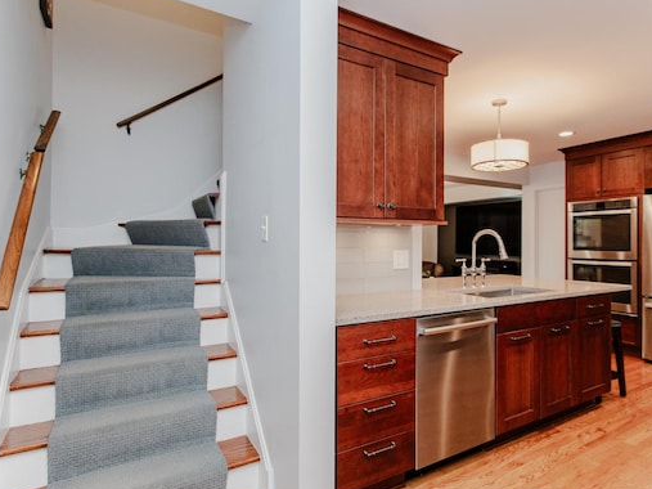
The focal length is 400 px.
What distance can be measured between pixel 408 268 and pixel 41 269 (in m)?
2.38

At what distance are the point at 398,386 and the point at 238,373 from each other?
2.99 feet

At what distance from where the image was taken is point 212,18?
3.59 meters

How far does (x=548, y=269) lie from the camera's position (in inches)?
226

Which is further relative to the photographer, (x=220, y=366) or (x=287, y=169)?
(x=220, y=366)

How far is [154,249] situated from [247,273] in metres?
0.87

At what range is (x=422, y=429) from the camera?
6.57ft

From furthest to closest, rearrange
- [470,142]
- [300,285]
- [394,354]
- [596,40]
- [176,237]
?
[470,142], [176,237], [596,40], [394,354], [300,285]

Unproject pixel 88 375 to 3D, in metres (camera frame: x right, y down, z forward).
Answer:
(-1.12, 0.62, 2.01)

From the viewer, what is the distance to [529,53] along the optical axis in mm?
2456

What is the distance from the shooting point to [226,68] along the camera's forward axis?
271cm

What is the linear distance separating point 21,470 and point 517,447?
2482mm

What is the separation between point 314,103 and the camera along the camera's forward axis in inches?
64.0

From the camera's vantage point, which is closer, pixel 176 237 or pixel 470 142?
pixel 176 237

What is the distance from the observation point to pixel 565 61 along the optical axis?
2534mm

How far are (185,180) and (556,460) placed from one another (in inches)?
136

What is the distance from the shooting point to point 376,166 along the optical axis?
2.19 meters

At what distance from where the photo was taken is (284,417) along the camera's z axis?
68.4 inches

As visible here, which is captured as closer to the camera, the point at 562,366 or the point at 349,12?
the point at 349,12

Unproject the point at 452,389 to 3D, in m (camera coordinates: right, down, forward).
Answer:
(0.67, 0.77, 2.09)

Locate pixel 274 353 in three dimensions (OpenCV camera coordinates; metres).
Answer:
(-0.23, 0.49, 1.85)

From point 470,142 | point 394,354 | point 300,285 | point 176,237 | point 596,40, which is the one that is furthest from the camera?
point 470,142

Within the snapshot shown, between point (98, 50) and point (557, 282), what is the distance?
4216 mm
